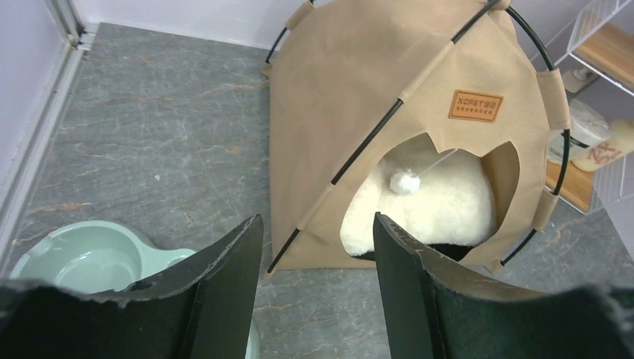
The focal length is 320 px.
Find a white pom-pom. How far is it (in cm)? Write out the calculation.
Position in the image: (404, 181)
Endpoints: (390, 181), (419, 181)
Size in the image = 419 − 390 = 29 px
Real size ≈ 4.1 cm
Distance from the camera = focal length × real size ÷ size in the image = 320 × 4.1 ÷ 29 = 45.2 cm
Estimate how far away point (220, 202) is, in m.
0.502
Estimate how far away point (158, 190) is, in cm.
48.5
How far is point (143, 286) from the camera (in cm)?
7.2
